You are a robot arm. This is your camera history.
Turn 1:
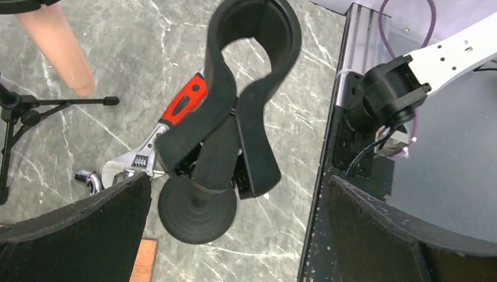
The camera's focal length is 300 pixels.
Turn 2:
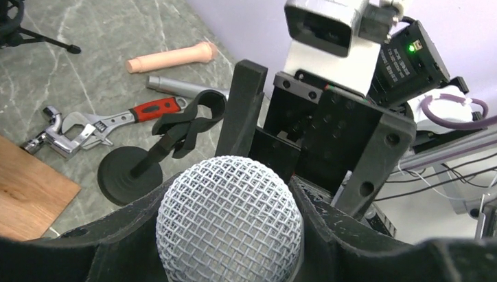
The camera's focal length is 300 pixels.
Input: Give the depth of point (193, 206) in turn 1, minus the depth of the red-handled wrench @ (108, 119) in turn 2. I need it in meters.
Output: -0.119
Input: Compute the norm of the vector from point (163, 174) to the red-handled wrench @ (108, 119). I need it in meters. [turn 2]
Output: 0.140
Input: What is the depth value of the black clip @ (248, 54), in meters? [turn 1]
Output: 0.541
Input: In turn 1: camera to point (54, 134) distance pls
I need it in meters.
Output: 0.418
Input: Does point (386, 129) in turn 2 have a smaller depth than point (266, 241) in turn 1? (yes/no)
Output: yes
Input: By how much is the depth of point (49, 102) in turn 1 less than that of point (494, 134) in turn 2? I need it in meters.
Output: 0.267
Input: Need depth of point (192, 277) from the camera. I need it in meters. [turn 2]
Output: 0.084
